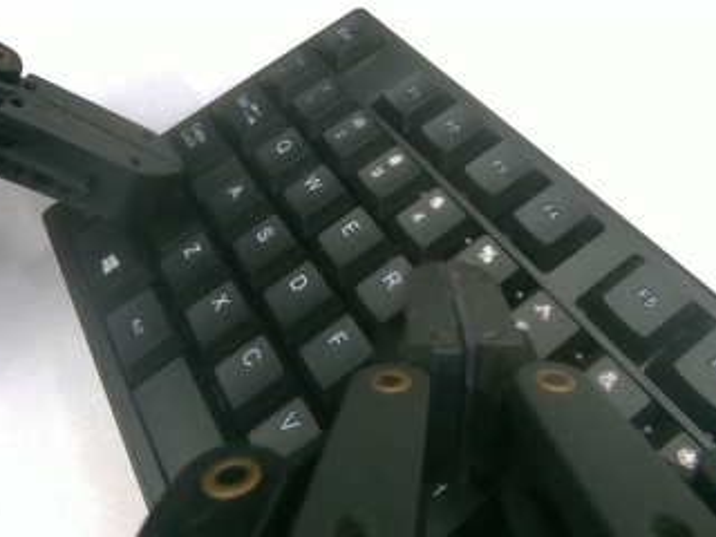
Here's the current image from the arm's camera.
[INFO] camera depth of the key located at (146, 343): 12.2 centimeters.
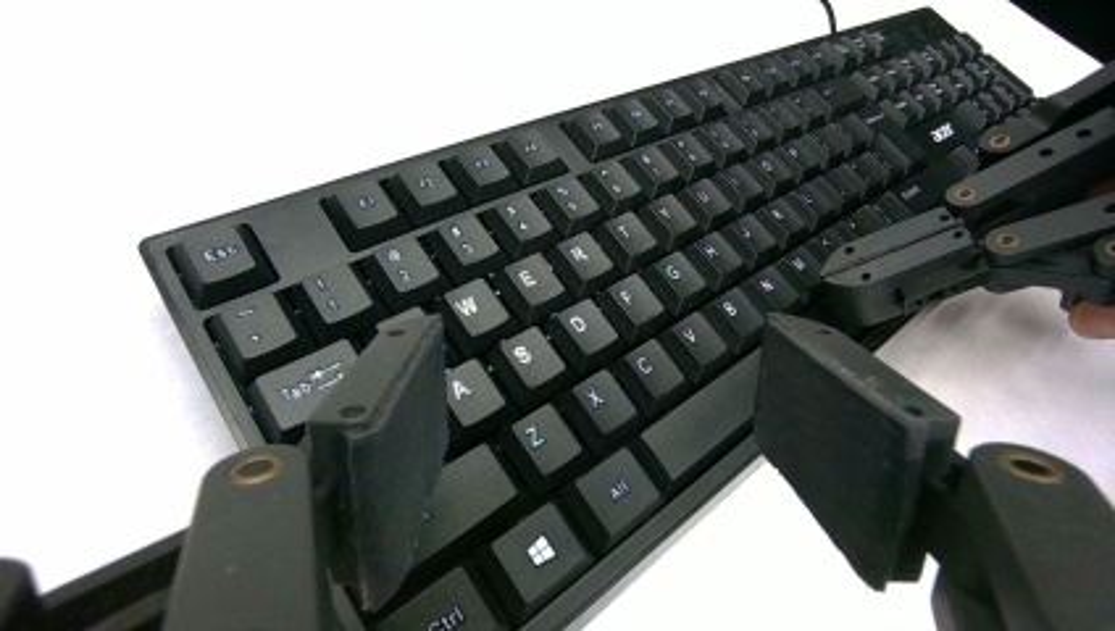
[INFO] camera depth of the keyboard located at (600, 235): 17.6 centimeters.
